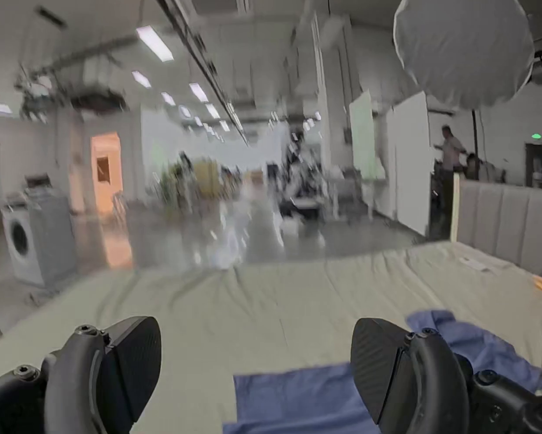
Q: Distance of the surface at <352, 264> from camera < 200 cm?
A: Yep.
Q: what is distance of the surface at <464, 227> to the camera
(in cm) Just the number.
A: 112.0
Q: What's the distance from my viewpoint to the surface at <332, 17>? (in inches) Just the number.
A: 127.3
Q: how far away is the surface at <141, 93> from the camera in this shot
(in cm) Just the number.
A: 639.4
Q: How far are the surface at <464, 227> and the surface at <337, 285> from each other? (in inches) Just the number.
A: 34.2
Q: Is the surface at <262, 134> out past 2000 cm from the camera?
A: Nope.
